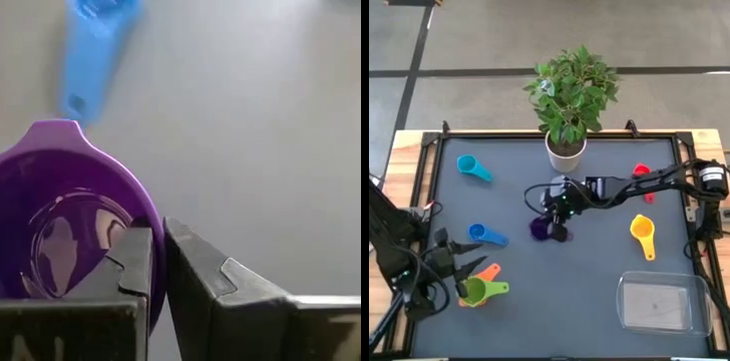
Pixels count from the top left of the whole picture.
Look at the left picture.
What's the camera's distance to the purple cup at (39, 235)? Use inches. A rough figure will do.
5 inches
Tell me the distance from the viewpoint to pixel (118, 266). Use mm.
70 millimeters
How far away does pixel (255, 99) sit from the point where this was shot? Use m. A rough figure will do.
0.22 meters
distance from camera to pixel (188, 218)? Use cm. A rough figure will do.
19 centimeters
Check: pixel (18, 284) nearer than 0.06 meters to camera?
No
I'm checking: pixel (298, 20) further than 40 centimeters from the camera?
No
